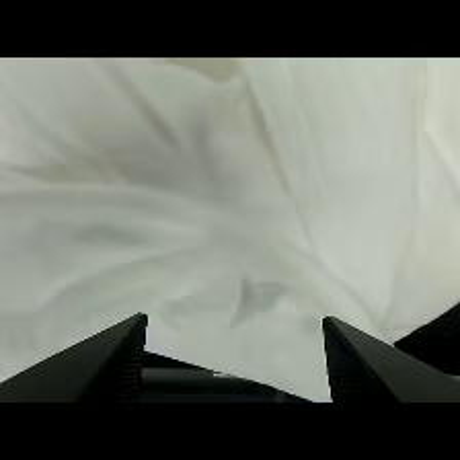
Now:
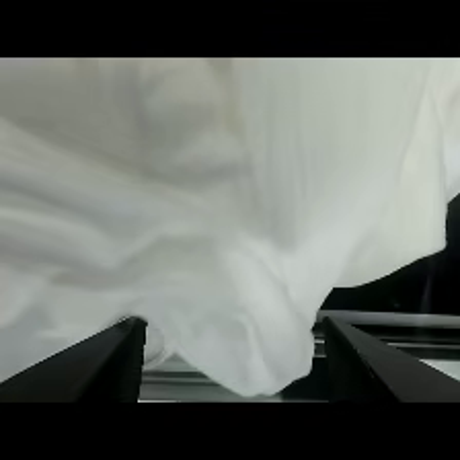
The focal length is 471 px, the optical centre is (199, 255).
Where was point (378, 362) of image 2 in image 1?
on the gripper
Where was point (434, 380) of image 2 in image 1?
on the gripper
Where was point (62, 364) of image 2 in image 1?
on the gripper
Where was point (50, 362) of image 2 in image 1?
on the gripper
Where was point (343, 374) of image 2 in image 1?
on the gripper
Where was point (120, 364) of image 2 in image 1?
on the gripper
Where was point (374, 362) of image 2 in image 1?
on the gripper
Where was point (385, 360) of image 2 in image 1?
on the gripper
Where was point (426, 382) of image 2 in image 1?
on the gripper
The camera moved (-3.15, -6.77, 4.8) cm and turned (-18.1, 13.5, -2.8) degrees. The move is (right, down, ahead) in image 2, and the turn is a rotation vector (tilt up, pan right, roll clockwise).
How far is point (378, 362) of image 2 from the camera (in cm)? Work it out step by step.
Match in image 1: it moves with the camera, so can't triangulate
Estimated depth: about 13.1 cm
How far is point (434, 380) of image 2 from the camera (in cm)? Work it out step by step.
Match in image 1: it moves with the camera, so can't triangulate
Estimated depth: about 11.5 cm
